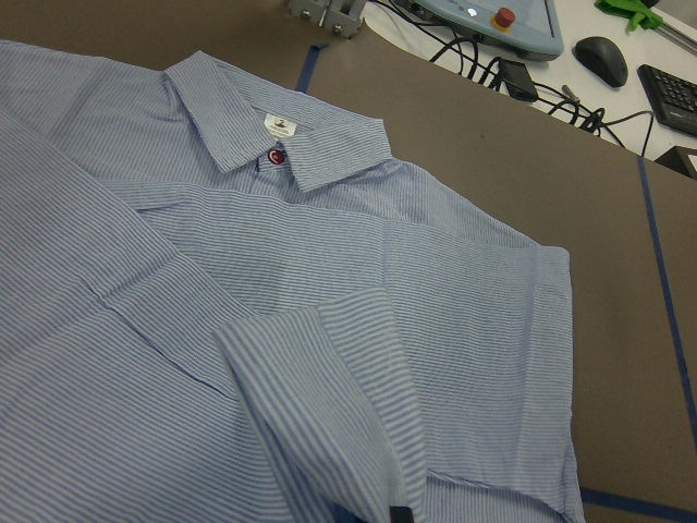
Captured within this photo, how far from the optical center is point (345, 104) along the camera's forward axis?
0.455 meters

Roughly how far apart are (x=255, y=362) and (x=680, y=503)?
0.378 metres

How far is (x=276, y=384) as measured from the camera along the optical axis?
166 millimetres

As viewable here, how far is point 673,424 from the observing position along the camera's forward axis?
413 mm

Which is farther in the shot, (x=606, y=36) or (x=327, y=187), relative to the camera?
(x=606, y=36)

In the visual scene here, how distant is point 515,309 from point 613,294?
0.123m

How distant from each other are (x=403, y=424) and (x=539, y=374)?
23.8 cm

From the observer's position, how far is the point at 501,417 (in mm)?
351

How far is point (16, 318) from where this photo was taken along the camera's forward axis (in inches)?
10.76

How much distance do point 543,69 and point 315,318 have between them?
77.6 centimetres

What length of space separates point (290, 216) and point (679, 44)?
1.089 metres

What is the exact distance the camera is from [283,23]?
476 millimetres

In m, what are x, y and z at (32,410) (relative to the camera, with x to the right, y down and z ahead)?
(-0.161, 0.074, 0.256)

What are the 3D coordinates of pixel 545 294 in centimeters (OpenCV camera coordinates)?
(16.2, 2.5, 41.9)

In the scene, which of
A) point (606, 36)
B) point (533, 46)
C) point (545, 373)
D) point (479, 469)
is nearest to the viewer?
point (479, 469)

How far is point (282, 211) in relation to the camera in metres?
0.370

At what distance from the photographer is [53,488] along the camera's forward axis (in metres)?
0.243

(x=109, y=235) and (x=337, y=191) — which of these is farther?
(x=337, y=191)

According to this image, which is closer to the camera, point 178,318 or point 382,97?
point 178,318

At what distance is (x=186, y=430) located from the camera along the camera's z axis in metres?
0.277

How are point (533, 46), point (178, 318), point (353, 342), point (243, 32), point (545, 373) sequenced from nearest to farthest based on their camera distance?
point (353, 342) → point (178, 318) → point (545, 373) → point (243, 32) → point (533, 46)

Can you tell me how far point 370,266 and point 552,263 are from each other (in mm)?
174

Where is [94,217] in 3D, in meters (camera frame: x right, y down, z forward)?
(-0.160, -0.030, 0.318)
